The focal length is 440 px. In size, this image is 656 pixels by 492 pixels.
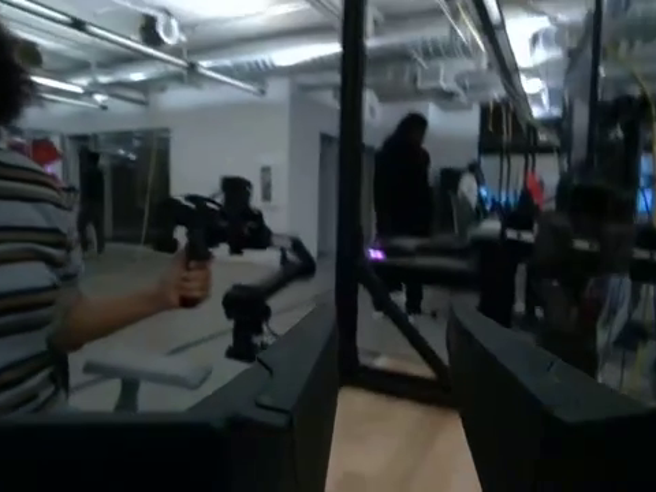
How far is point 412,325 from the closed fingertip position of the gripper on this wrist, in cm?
65.2

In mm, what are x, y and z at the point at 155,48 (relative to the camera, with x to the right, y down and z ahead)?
(-1686, -1931, 4388)

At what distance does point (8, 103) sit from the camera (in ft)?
2.34

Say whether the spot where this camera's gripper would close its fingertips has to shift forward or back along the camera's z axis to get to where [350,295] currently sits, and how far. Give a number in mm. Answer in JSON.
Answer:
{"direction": "forward", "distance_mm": 660}

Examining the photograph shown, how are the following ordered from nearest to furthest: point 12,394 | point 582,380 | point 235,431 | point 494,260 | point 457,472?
1. point 235,431
2. point 582,380
3. point 457,472
4. point 12,394
5. point 494,260

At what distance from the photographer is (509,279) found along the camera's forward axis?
94.7 cm

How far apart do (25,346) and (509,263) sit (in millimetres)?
895

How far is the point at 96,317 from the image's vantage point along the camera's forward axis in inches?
30.76

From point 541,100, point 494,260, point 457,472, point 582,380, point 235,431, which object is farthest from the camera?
point 541,100

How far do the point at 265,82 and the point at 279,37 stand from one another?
2.067 feet

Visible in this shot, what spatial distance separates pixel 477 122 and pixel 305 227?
7.617 ft

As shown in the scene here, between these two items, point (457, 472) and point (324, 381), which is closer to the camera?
point (324, 381)

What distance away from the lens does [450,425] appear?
66.7 centimetres

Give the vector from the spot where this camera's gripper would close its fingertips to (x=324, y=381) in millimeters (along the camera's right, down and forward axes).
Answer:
(-16, 7, -26)

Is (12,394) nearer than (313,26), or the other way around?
(12,394)

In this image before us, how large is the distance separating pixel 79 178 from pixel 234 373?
528.3 centimetres

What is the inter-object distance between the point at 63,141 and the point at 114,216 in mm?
1018

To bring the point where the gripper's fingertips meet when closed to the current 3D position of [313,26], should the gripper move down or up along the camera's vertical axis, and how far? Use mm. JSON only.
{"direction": "up", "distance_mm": 2178}

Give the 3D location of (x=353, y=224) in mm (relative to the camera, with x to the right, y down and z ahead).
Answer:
(44, -36, 751)

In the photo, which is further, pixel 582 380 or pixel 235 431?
pixel 582 380

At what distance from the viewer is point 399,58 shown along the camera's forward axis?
4.56 metres

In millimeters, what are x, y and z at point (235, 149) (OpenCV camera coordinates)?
(-1060, -1113, 5180)

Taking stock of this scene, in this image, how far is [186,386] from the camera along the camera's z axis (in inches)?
31.21

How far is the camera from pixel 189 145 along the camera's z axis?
5202 mm

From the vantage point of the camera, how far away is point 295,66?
4948 mm

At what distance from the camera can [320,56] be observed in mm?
4528

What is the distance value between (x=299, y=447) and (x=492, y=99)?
17.610ft
